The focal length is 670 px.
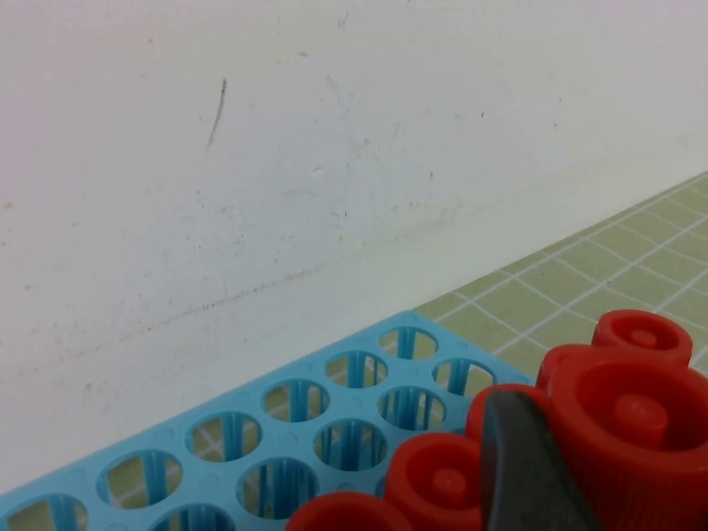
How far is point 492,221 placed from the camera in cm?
43.8

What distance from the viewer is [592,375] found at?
0.370 feet

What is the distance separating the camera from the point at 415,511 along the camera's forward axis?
138 mm

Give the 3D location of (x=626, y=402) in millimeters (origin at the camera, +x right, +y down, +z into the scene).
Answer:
(44, 21, 110)

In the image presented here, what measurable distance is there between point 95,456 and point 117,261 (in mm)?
86

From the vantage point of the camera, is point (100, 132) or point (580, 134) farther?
point (580, 134)

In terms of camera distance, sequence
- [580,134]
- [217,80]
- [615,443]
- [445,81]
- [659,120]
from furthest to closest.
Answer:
[659,120] > [580,134] > [445,81] > [217,80] > [615,443]

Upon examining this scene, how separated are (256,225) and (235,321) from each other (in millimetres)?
49

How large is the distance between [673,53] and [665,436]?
0.49 meters

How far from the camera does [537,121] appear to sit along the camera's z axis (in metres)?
0.43

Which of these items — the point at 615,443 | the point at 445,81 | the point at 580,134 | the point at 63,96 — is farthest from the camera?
the point at 580,134

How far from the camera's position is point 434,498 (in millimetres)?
147

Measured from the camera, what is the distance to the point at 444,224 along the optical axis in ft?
1.32

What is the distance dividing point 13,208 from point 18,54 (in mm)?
54

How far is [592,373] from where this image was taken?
11.3 cm

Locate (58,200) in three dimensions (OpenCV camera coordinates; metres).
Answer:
(-0.110, -0.027, 0.251)

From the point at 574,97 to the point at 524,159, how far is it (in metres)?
0.06

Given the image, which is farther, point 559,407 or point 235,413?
point 235,413

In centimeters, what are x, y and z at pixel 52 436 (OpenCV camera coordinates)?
(-12.9, 6.9, 28.8)

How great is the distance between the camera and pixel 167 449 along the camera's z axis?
8.78 inches

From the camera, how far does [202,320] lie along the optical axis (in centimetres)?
31.3

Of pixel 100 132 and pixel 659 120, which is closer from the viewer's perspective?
pixel 100 132

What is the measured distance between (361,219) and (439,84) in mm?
82
